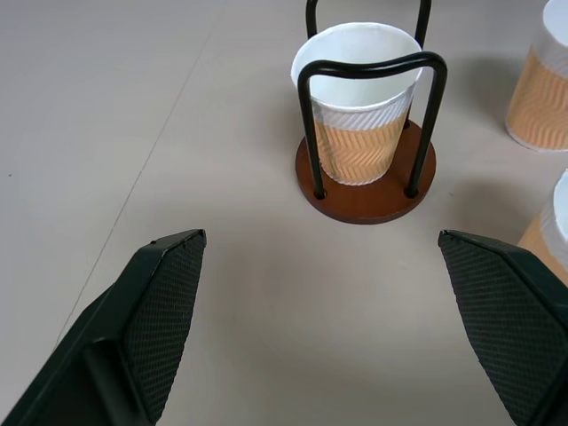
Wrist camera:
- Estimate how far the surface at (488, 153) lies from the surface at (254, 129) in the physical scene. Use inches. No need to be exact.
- 7 inches
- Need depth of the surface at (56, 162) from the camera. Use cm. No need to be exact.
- 34 centimeters
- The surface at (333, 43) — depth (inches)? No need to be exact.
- 8 inches
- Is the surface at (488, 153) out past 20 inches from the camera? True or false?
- False
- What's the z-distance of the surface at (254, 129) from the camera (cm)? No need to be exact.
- 31 centimeters
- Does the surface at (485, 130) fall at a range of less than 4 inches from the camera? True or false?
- False
